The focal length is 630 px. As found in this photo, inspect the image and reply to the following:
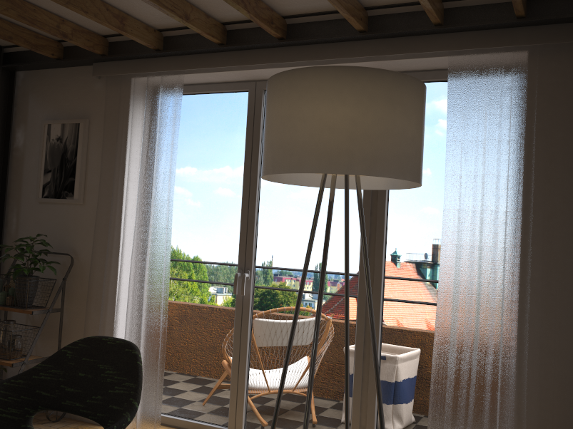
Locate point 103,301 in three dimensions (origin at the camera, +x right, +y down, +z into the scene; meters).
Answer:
(-1.17, 0.56, 4.03)

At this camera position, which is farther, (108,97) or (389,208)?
(108,97)

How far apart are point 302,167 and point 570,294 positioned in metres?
1.88

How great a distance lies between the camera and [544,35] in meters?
3.00

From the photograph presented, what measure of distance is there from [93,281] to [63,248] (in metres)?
0.39

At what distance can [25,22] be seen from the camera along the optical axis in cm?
348

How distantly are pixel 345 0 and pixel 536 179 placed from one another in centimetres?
125

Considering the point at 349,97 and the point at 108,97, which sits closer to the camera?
the point at 349,97

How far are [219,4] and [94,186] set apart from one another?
156 cm

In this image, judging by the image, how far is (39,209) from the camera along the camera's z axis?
440cm

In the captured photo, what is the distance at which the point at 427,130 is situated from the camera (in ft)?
11.6

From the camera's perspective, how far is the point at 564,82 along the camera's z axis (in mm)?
3001

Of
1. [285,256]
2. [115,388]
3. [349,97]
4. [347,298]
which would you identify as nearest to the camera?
[349,97]

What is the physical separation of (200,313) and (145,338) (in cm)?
40

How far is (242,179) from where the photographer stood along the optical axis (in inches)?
158

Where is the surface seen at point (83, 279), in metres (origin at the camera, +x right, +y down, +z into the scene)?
(-1.35, 0.43, 4.20)

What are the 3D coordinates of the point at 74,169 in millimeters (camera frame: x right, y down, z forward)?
(-1435, -302, 4263)

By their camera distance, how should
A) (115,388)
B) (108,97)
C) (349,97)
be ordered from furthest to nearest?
(108,97) → (115,388) → (349,97)

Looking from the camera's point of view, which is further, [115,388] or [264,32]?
[264,32]

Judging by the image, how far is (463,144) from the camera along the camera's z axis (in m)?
3.18

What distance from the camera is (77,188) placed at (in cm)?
424

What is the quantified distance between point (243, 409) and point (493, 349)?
1.60 meters

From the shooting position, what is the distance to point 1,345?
395 cm
